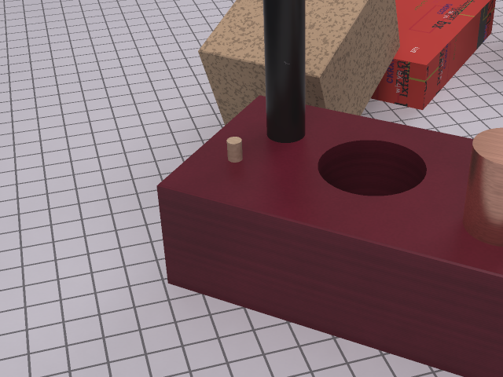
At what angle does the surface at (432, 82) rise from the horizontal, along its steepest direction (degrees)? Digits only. 90
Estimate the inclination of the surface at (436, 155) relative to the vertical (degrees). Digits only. 90
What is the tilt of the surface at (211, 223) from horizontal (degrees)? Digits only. 90
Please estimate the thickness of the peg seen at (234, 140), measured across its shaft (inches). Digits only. 0.2
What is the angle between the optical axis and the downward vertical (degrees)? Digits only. 57
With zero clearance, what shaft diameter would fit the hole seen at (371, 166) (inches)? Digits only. 1.4
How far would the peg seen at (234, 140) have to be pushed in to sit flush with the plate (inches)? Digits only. 0.3
